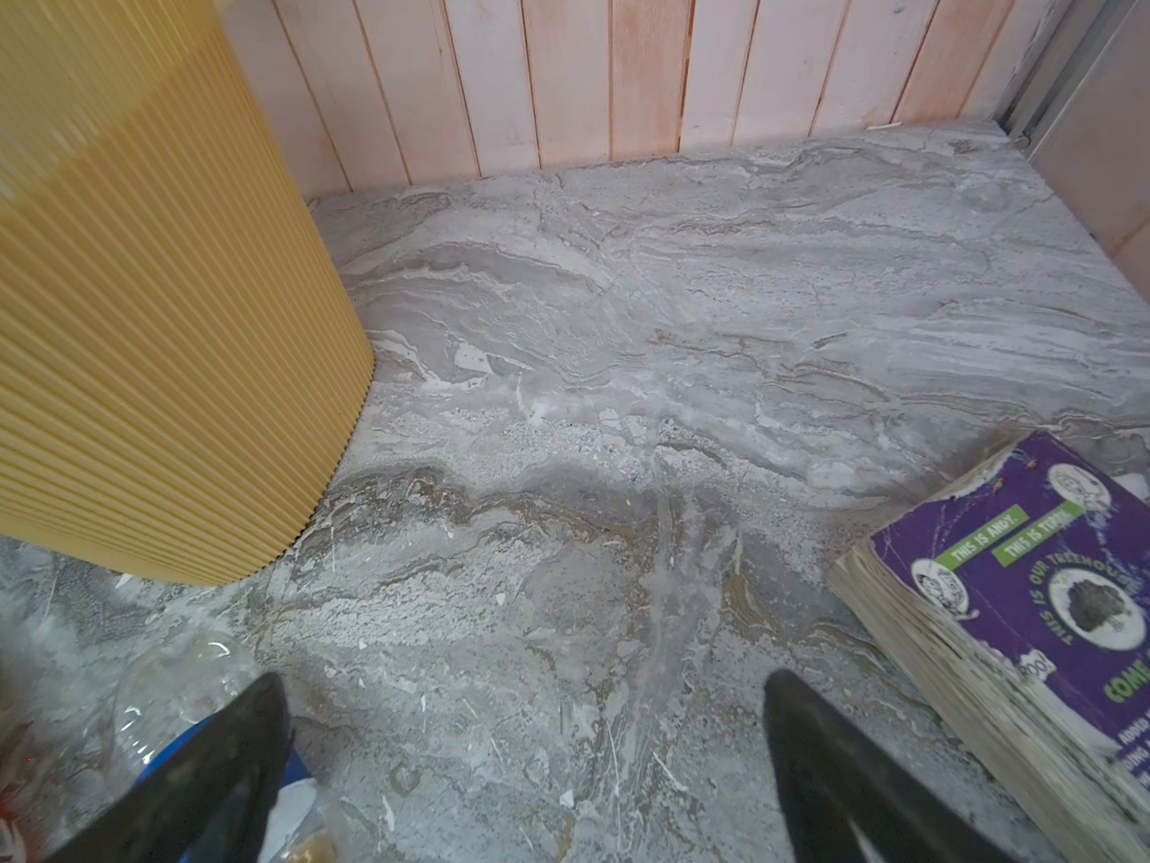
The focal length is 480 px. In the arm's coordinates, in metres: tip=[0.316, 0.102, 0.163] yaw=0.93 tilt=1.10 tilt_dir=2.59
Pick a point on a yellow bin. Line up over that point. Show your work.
Yellow bin: pixel (123, 361)
Where the gripper would land: (580, 750)
Gap right in the picture ≈ -0.148 m
Gap up in the picture ≈ 0.109 m
Picture right, in the arm's axes = (cos(yaw), sin(yaw)) = (cos(0.93), sin(0.93)) = (0.598, 0.802)
Picture up, in the arm's axes = (-sin(yaw), cos(yaw)) = (-0.802, 0.598)
Move = gap right * picture right + gap up * picture up = -0.148 * (0.598, 0.802) + 0.109 * (-0.802, 0.598) = (-0.176, -0.054) m
Goal = tip + move = (0.316, 0.102) + (-0.176, -0.054) = (0.140, 0.048) m
Distance to move = sqrt((-0.176)^2 + (-0.054)^2) = 0.184 m
Lined up before the move (within 0.02 m)? 0.184 >= 0.02, so no
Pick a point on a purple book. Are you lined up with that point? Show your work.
Purple book: pixel (1096, 573)
Where the gripper would land: (580, 750)
Gap right in the picture ≈ 0.218 m
Gap up in the picture ≈ 0.051 m
Picture right, in the arm's axes = (cos(yaw), sin(yaw)) = (cos(0.93), sin(0.93)) = (0.598, 0.802)
Picture up, in the arm's axes = (-sin(yaw), cos(yaw)) = (-0.802, 0.598)
Move = gap right * picture right + gap up * picture up = 0.218 * (0.598, 0.802) + 0.051 * (-0.802, 0.598) = (0.089, 0.205) m
Goal = tip + move = (0.316, 0.102) + (0.089, 0.205) = (0.405, 0.307) m
Distance to move = sqrt(0.089^2 + 0.205^2) = 0.223 m
Lined up (within 0.02 m)? 0.223 >= 0.02, so no
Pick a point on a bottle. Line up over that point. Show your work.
Bottle: pixel (180, 681)
Where the gripper would land: (580, 750)
Gap right in the picture ≈ -0.208 m
Gap up in the picture ≈ 0.033 m
Picture right, in the arm's axes = (cos(yaw), sin(yaw)) = (cos(0.93), sin(0.93)) = (0.598, 0.802)
Picture up, in the arm's axes = (-sin(yaw), cos(yaw)) = (-0.802, 0.598)
Move = gap right * picture right + gap up * picture up = -0.208 * (0.598, 0.802) + 0.033 * (-0.802, 0.598) = (-0.151, -0.147) m
Goal = tip + move = (0.316, 0.102) + (-0.151, -0.147) = (0.165, -0.045) m
Distance to move = sqrt((-0.151)^2 + (-0.147)^2) = 0.211 m
Lined up before the move (within 0.02 m)? 0.211 >= 0.02, so no
